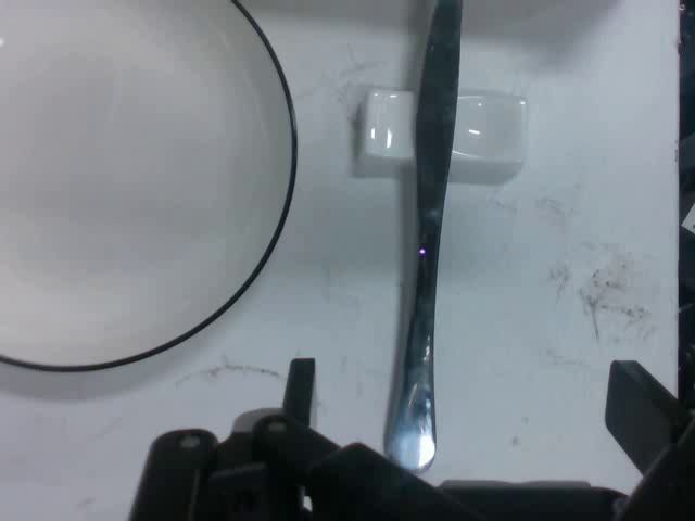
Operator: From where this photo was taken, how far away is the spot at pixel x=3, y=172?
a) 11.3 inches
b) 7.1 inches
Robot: a
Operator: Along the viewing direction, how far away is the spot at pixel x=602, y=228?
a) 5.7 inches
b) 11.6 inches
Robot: b
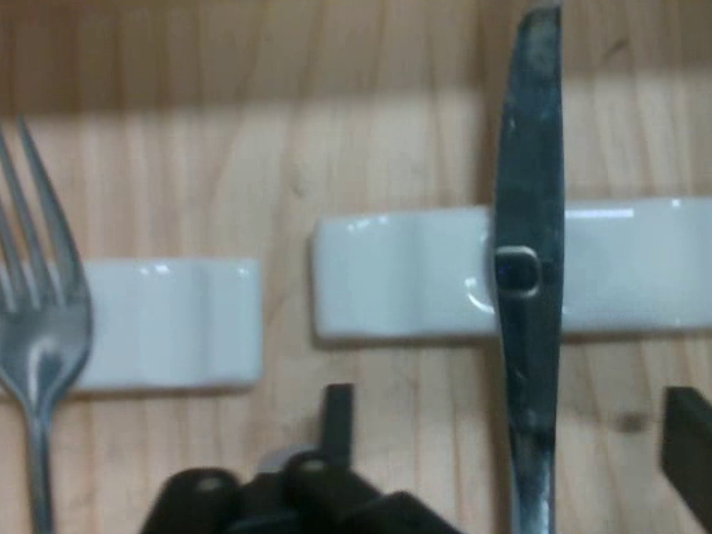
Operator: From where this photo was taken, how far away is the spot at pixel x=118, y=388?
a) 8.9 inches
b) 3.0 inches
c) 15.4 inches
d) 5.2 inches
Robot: a
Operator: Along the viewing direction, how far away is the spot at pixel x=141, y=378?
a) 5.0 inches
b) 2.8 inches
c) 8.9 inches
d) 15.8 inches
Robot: c
